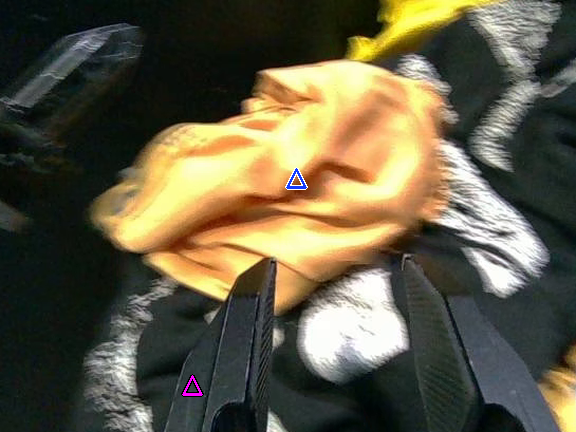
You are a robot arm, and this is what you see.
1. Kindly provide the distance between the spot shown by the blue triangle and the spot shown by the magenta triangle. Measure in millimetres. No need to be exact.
115
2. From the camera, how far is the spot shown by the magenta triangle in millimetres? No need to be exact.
72
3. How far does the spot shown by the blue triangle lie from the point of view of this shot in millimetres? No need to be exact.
176
